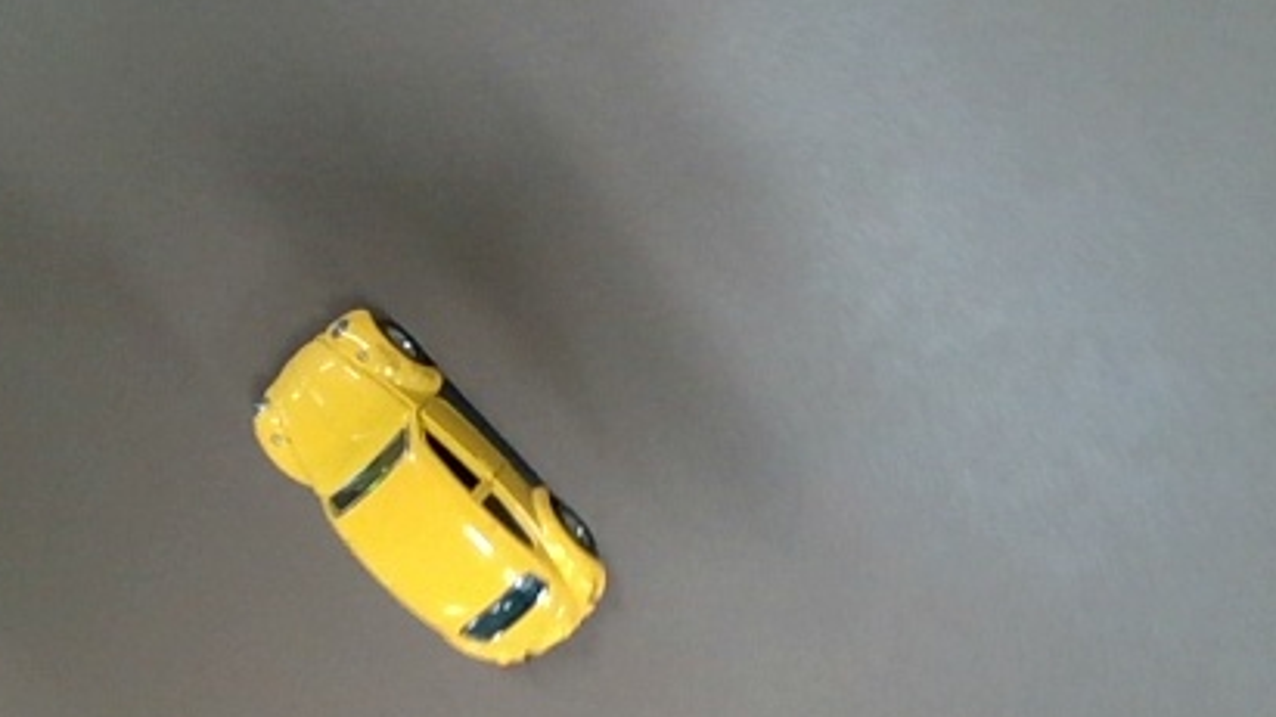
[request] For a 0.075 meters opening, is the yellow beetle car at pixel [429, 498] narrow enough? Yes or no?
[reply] yes
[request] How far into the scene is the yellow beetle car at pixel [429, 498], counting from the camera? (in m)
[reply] 0.294
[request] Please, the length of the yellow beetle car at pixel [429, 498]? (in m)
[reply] 0.097
